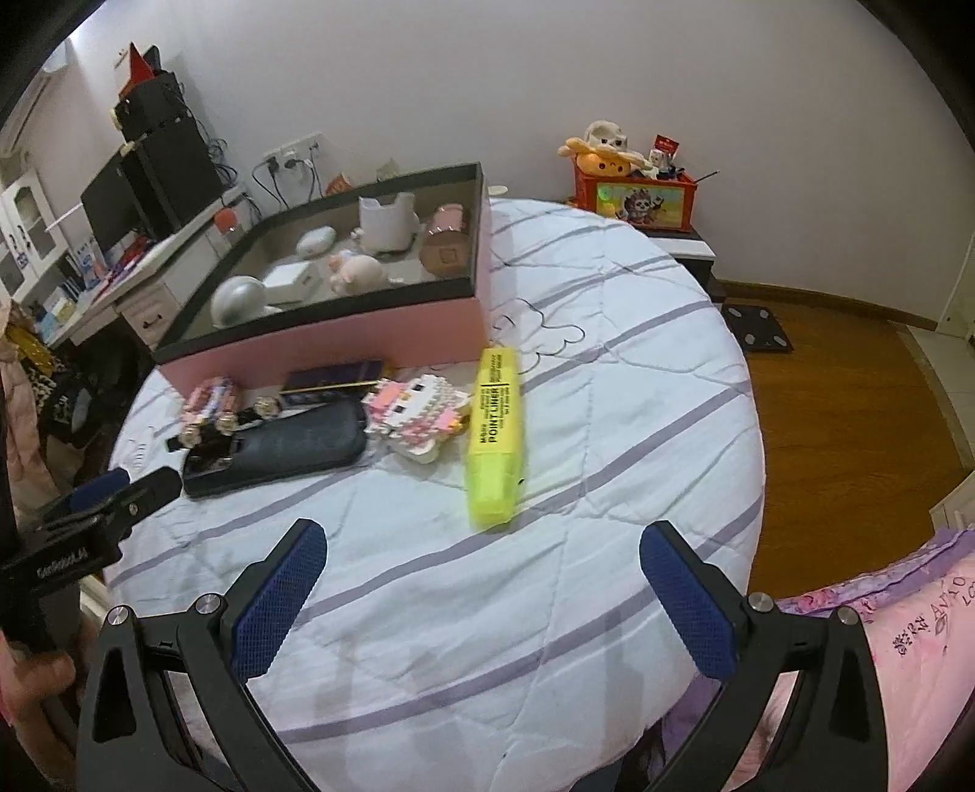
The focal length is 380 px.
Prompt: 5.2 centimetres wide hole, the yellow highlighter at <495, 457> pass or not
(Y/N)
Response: Y

